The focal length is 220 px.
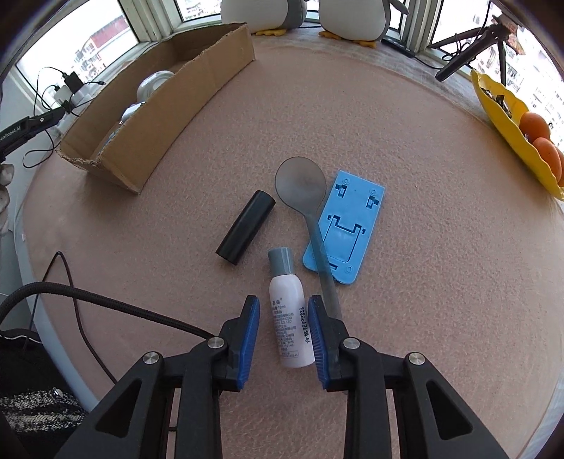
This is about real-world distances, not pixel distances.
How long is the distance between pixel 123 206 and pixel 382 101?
0.953 ft

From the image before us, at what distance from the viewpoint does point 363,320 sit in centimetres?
12.8

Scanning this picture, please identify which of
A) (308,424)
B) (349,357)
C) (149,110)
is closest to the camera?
(349,357)

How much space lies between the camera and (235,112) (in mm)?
189

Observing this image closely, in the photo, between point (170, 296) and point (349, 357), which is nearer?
point (349, 357)

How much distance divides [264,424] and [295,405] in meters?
0.03

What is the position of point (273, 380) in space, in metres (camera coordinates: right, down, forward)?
(-0.006, 0.087, 0.122)

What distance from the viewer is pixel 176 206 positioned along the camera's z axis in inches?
6.40

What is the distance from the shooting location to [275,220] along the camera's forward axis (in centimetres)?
15.1

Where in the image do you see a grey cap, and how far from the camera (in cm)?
[281, 262], 12.3 cm

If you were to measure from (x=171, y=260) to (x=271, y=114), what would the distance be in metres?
0.16

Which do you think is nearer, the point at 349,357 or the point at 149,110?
the point at 349,357

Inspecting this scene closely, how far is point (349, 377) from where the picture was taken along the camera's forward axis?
61 millimetres

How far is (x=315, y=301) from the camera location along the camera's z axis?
0.340 feet

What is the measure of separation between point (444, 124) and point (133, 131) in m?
0.31

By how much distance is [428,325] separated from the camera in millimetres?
121

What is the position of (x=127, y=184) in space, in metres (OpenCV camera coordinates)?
(-0.138, -0.054, 0.152)

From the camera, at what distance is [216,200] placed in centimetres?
16.0
